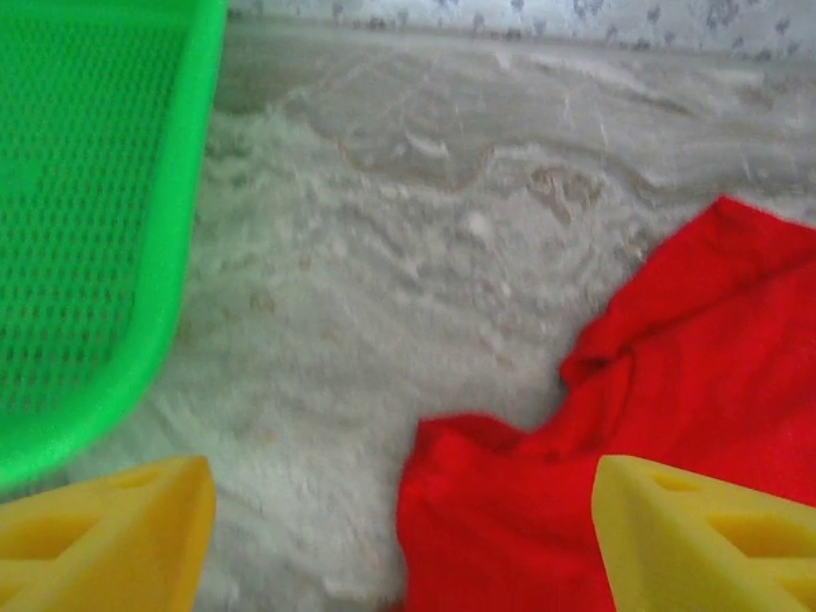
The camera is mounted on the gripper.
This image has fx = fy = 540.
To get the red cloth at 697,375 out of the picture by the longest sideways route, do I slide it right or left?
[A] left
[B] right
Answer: [A] left
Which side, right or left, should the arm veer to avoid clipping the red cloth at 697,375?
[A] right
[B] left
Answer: [B] left
